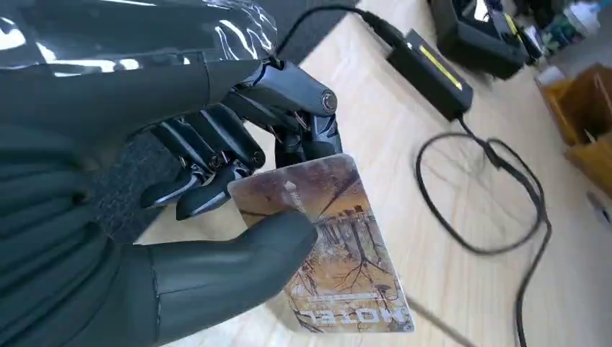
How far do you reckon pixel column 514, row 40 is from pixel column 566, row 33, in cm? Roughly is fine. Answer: It's about 32 cm.
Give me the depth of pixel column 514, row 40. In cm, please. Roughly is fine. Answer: It's 40 cm away.
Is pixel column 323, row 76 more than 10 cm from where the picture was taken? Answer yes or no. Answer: yes
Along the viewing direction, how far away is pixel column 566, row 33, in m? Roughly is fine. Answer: The camera is 0.60 m from pixel column 566, row 33.
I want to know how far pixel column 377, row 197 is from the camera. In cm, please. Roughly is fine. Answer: I'd estimate 21 cm.
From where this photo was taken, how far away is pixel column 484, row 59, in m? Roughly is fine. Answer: 0.39 m from the camera.
